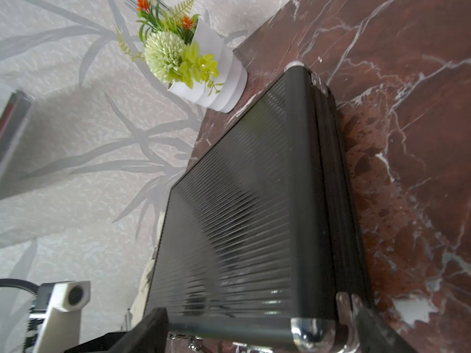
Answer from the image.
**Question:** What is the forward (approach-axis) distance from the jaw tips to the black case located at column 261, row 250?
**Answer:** 5.5 centimetres

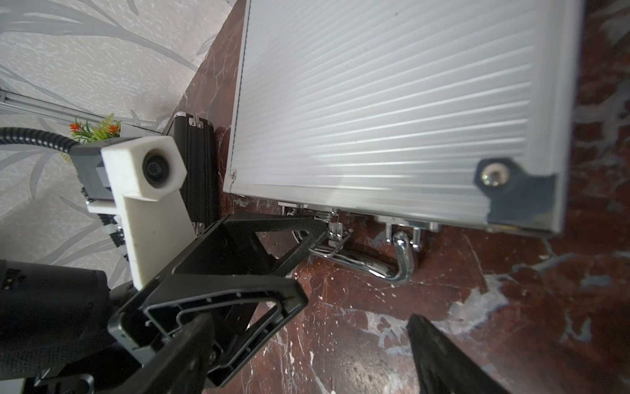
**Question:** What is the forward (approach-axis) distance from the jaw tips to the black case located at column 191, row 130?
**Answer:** 30.3 centimetres

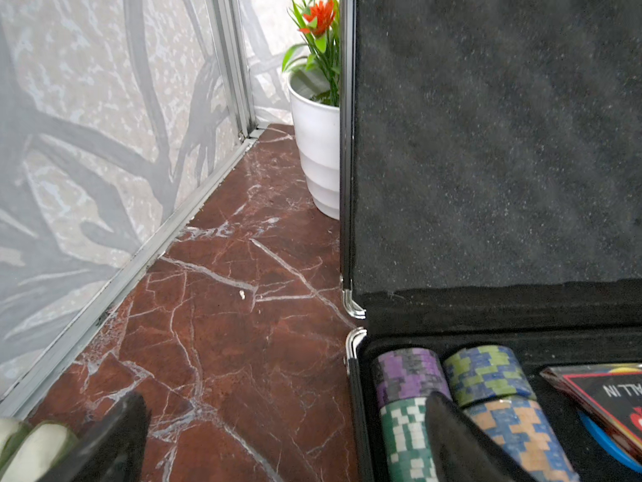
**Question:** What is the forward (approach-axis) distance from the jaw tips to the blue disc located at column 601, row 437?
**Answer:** 3.1 centimetres

